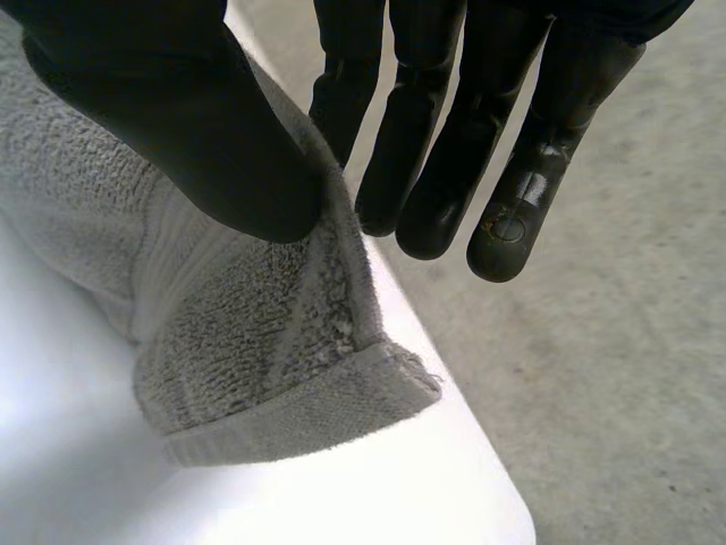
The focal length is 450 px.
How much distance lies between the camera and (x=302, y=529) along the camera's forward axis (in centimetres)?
39.4

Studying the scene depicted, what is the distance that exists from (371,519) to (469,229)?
0.45 m

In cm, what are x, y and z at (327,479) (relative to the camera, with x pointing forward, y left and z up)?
(44.3, 3.2, -21.0)

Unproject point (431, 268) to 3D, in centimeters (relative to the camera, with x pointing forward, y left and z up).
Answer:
(76.9, -12.4, 0.0)

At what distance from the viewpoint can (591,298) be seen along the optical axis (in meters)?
0.65

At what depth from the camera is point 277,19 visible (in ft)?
2.87

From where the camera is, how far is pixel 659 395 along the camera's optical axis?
618mm

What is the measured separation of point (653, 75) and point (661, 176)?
0.13 metres

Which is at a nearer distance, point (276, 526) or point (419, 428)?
point (276, 526)

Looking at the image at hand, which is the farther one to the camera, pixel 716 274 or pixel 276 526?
pixel 716 274

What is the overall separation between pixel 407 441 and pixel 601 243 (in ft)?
1.27

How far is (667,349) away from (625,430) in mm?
136

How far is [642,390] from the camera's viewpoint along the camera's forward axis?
0.63 m

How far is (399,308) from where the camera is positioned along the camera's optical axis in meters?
0.77

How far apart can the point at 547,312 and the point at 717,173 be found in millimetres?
278

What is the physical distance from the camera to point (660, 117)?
0.58 m

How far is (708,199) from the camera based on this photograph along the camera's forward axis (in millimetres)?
565

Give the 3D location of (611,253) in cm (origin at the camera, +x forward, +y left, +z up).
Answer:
(62.7, -35.7, 2.1)

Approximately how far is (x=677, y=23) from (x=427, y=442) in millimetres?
635

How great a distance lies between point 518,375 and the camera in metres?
0.71
